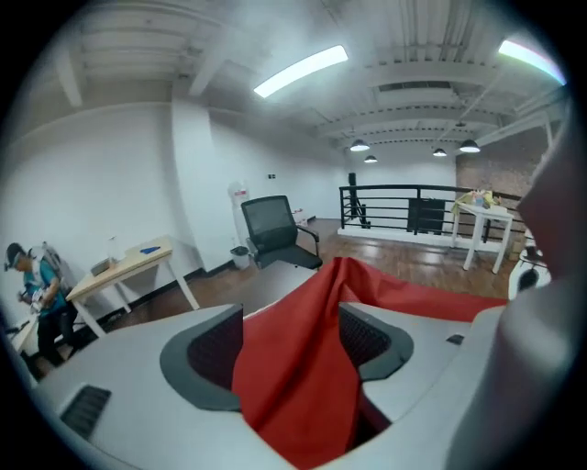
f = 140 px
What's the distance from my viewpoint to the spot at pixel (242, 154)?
2325 millimeters
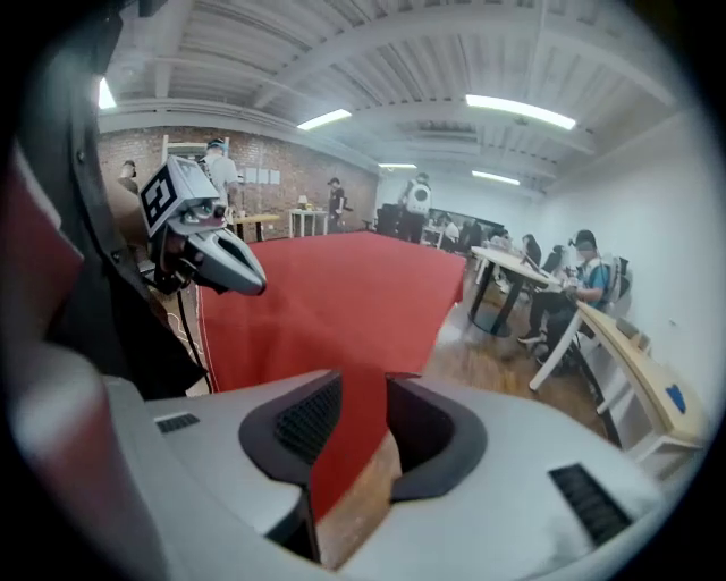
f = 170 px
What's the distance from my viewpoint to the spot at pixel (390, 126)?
2919 millimeters
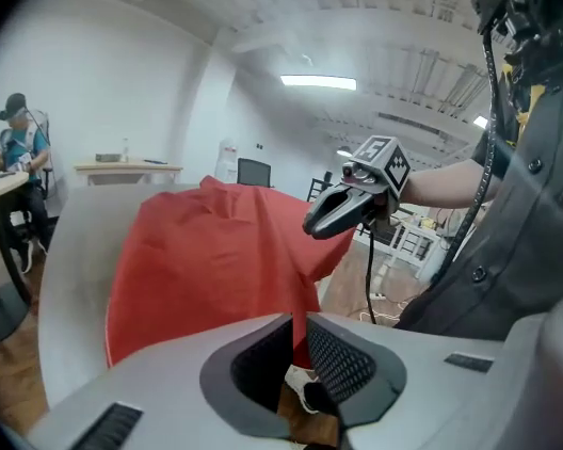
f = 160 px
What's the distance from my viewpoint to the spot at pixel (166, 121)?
1881 millimeters
